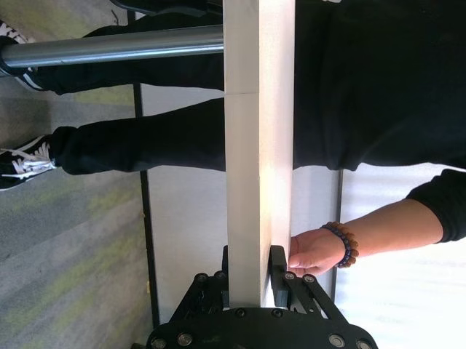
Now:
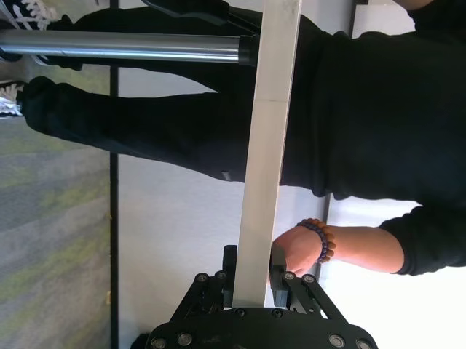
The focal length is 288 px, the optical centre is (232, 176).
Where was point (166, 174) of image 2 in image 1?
[190, 173]
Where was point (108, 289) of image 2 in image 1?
[147, 279]
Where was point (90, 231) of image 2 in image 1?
[128, 229]
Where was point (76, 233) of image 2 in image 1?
[117, 230]
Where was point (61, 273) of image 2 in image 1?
[108, 266]
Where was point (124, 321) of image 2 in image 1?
[163, 307]
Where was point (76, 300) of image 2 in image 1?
[122, 289]
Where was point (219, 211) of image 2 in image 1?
hidden
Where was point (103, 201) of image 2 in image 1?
[137, 201]
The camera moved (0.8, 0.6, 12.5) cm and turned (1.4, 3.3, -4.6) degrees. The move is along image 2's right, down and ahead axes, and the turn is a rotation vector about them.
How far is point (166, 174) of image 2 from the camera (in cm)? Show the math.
In image 1: (190, 173)
Lens distortion: small
Without the rotation = (190, 173) rotated by (-1.4, -3.3, 4.6) degrees = (173, 176)
Disparity in x = 173 - 166 = 7 px, too small to triangulate
Estimated depth: about 130.6 cm
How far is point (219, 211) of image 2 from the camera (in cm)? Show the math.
In image 1: hidden, so can't triangulate
Estimated depth: about 128.3 cm
